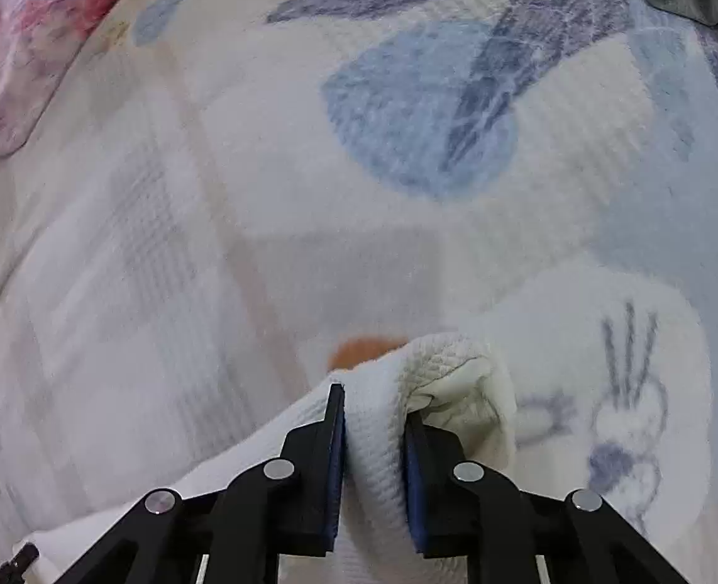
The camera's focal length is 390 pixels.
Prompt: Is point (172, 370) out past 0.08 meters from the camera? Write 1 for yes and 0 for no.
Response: 1

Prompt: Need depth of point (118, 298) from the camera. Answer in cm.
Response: 20 centimeters.

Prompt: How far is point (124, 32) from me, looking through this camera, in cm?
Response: 22 centimeters.

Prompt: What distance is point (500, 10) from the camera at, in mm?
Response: 137 millimeters.

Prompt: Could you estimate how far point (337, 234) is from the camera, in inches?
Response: 6 inches.

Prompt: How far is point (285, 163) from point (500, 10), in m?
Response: 0.13 meters.

